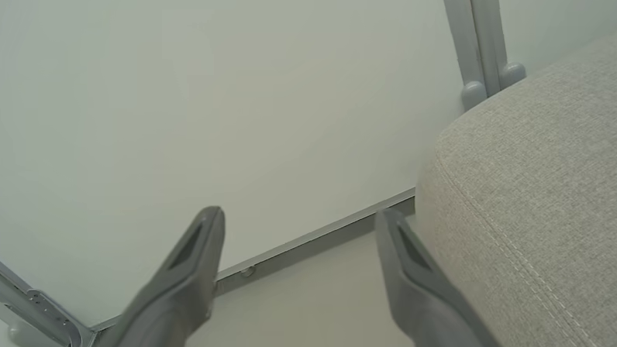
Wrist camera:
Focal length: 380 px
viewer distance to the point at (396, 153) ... 72 centimetres
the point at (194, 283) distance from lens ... 8 centimetres
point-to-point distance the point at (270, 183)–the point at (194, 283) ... 64 centimetres
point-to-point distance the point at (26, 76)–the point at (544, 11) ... 82 centimetres
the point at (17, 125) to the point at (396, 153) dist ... 66 centimetres
